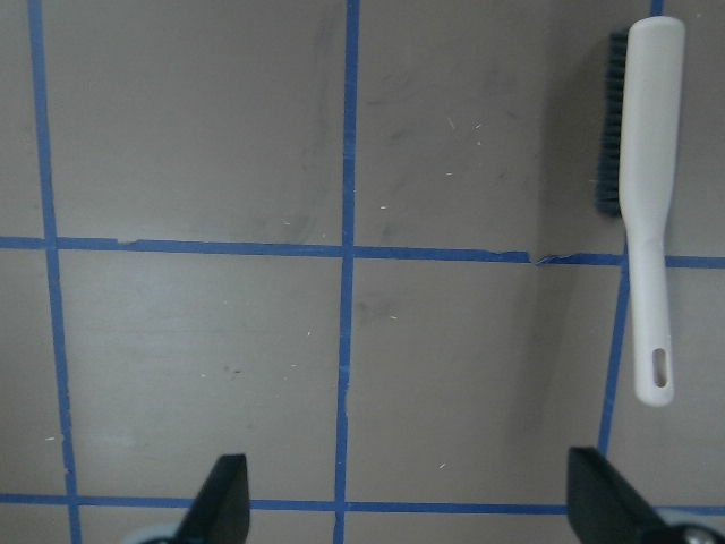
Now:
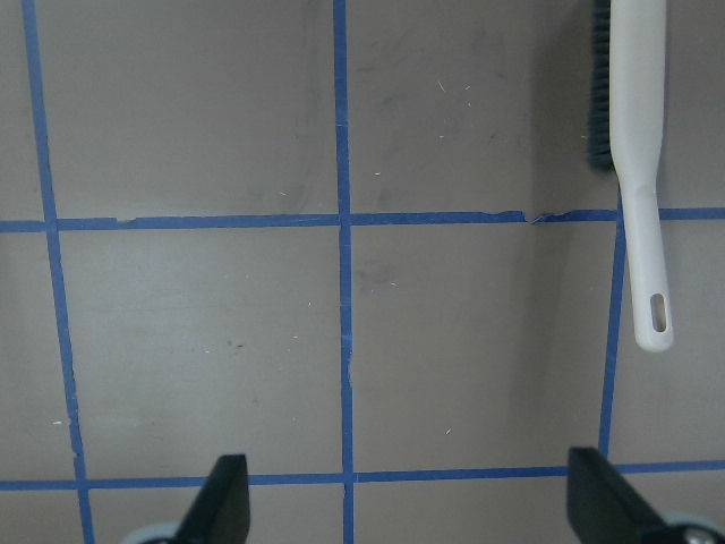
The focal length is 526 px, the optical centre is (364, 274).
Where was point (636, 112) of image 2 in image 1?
[647, 164]
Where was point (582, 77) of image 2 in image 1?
[595, 121]
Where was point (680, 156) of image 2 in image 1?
[689, 204]
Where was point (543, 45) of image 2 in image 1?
[557, 87]
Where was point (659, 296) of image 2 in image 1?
[661, 350]
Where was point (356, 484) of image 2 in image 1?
[347, 513]
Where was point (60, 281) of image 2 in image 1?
[59, 299]
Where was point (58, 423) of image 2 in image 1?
[50, 439]
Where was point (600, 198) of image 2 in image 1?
[606, 243]
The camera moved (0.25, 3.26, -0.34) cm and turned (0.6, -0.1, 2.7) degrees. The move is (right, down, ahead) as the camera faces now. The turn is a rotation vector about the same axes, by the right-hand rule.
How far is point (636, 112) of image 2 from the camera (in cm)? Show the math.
In image 1: (647, 164)
Lens distortion: small
With the camera's turn undone = (647, 164) rotated by (-0.6, 0.1, -2.7) degrees = (642, 156)
Disparity in y = 156 - 112 = 44 px
Pixels from centre = 156 - 274 = -118 px
Depth = (focal length × move down - pixels from centre × move ahead) / disparity = (526 × 3.26 - (-118) × (-0.34)) / 44 = (1714.76 - 40.12) / 44 = 1674.64 / 44 = 38.1 cm
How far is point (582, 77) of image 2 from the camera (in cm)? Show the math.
In image 1: (595, 121)
Lens distortion: small
With the camera's turn undone = (595, 121) rotated by (-0.6, 0.1, -2.7) degrees = (588, 116)
Disparity in y = 116 - 77 = 39 px
Pixels from centre = 116 - 274 = -158 px
Depth = (focal length × move down - pixels from centre × move ahead) / disparity = (526 × 3.26 - (-158) × (-0.34)) / 39 = (1714.76 - 53.72) / 39 = 1661.04 / 39 = 42.6 cm
